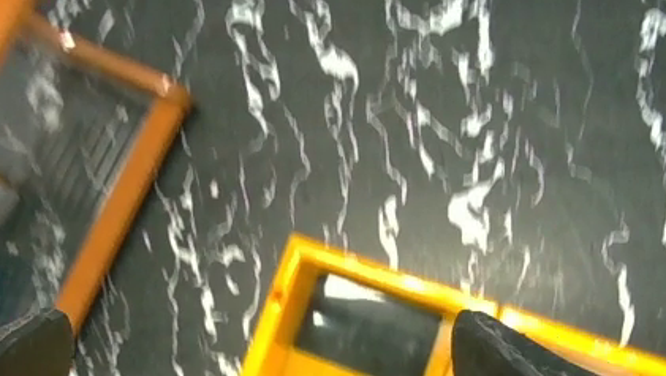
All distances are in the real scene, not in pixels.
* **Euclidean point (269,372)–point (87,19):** 30 cm.
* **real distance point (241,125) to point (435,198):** 14 cm.
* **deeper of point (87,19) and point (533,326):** Point (87,19).
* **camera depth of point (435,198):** 46 cm.
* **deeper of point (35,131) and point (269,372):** Point (35,131).
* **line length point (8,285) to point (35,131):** 11 cm.
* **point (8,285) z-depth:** 48 cm.
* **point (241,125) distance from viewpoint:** 48 cm.
